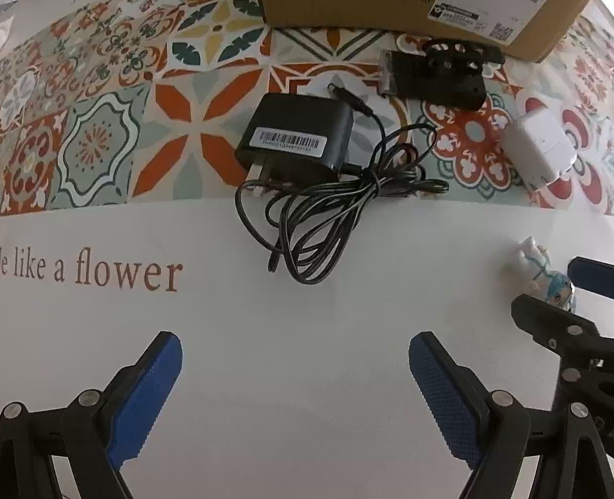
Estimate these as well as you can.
- Range to the spot at pixel (x=256, y=406)? Roughly is fine. Reply in plain English.
- From the look of it, the spot at pixel (x=256, y=406) is 0.16 m from the camera.
- Range to the spot at pixel (x=367, y=126)? Roughly is fine. Reply in plain English.
- From the look of it, the spot at pixel (x=367, y=126) is 0.18 m from the camera.
- Range to the spot at pixel (x=202, y=443)? Roughly is fine. Reply in plain English.
- From the look of it, the spot at pixel (x=202, y=443) is 0.15 m from the camera.
